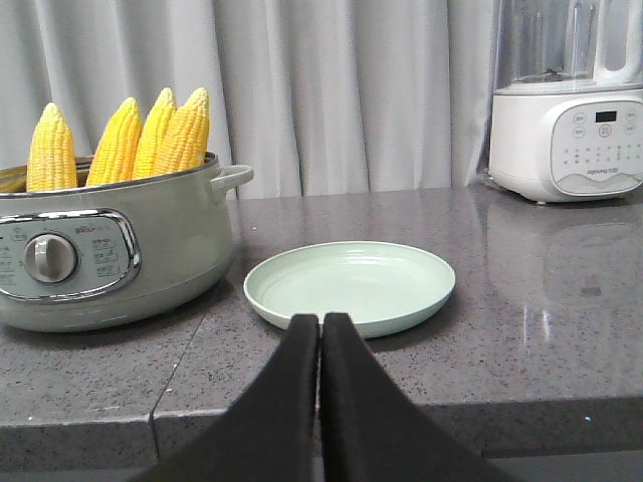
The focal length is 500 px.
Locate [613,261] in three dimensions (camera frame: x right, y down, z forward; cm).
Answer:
(31.1, 3.6, 53.7)

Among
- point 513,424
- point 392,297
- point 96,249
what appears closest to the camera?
point 513,424

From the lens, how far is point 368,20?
867 millimetres

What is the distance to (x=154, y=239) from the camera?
0.428m

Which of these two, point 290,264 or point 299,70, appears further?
point 299,70

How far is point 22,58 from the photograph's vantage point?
89.8cm

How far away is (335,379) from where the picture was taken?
0.089 metres

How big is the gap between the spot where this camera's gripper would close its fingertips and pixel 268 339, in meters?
0.309

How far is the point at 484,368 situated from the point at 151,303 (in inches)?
10.99

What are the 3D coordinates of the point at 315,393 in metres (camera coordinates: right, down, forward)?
(-0.001, 0.030, 0.091)

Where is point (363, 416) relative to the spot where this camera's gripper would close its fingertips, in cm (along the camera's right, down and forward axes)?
(0.6, -0.2, -4.5)

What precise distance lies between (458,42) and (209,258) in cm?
63.2

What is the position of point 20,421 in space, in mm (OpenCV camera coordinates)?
(-203, 131, 340)

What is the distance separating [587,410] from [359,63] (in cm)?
69.5

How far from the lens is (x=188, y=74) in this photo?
2.886 ft

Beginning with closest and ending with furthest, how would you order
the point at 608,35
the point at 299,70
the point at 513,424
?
the point at 513,424
the point at 608,35
the point at 299,70

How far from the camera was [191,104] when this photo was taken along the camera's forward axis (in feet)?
1.733

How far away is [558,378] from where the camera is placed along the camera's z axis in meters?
0.347

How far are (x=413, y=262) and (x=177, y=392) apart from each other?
261 mm

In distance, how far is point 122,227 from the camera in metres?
0.411

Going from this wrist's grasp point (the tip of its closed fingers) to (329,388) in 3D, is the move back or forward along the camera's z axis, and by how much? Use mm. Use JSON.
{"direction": "back", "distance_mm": 28}

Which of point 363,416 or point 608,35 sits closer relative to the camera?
point 363,416

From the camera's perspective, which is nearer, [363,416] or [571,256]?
[363,416]

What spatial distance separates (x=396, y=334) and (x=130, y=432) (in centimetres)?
21.0

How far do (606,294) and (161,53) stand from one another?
0.782 m

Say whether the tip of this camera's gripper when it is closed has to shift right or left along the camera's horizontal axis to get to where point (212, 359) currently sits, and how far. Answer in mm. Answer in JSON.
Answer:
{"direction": "left", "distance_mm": 86}

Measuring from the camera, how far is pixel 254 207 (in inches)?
34.65
